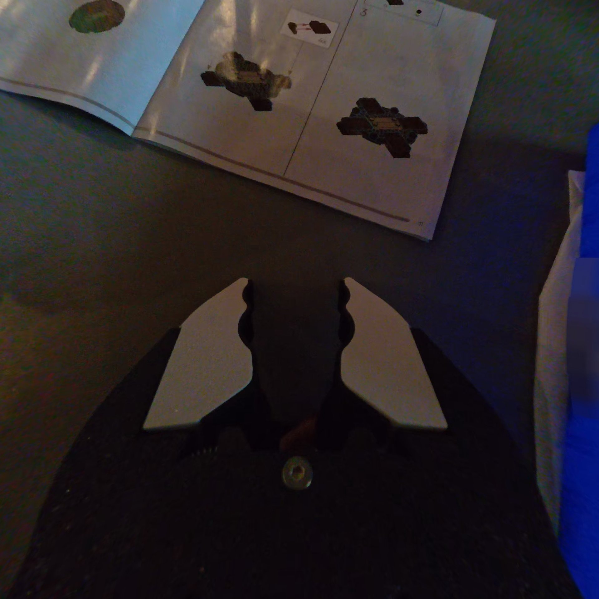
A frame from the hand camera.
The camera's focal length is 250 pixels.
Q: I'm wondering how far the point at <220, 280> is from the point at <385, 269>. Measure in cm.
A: 9.6 centimeters
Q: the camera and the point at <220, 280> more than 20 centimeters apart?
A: no
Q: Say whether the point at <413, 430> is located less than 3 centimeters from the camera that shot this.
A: no
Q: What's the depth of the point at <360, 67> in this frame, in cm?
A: 16.8 centimeters
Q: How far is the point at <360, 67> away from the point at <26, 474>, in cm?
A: 30.4 centimeters
